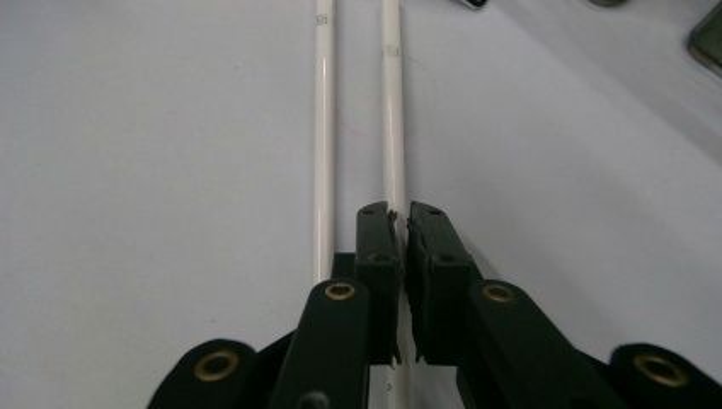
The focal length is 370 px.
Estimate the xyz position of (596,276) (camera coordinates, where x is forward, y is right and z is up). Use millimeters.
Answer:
(111, 71, -22)

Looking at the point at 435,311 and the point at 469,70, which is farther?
the point at 469,70

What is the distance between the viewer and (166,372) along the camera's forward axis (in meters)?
0.11

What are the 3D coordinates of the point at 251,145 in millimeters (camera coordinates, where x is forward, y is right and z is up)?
(134, -40, 21)

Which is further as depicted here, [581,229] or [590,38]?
[590,38]

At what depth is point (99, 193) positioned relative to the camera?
13.1 cm

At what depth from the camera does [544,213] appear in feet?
0.39

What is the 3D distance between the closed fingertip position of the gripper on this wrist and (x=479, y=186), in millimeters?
35

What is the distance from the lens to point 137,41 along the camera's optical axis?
15.5 centimetres

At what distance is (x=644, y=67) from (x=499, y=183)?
7.5 cm

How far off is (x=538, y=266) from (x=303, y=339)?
0.280 feet

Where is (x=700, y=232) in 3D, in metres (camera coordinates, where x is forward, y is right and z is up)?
(0.114, 0.105, -0.009)

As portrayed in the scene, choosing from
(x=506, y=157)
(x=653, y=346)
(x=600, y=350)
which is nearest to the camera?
(x=653, y=346)

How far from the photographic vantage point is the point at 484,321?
0.06 metres

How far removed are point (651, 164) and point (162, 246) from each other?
165 mm

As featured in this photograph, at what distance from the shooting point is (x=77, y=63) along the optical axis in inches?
6.00

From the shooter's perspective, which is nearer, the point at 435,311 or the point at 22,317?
the point at 435,311

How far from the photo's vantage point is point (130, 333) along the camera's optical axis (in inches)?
4.44

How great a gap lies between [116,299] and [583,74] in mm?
180

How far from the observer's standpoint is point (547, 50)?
14.2 centimetres

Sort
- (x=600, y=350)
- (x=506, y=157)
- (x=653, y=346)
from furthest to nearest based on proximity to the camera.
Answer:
(x=506, y=157)
(x=600, y=350)
(x=653, y=346)

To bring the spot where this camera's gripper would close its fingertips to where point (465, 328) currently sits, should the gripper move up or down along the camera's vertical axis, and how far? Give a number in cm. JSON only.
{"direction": "down", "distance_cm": 1.7}

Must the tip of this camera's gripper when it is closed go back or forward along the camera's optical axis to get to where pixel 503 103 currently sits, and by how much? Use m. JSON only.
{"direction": "forward", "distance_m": 0.022}

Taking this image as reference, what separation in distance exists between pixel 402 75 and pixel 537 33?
57mm

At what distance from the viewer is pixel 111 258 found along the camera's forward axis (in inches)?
4.80

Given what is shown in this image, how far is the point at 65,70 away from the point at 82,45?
0.045 ft

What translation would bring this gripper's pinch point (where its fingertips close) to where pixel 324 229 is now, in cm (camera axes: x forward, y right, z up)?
(0.8, -2.1, -0.2)
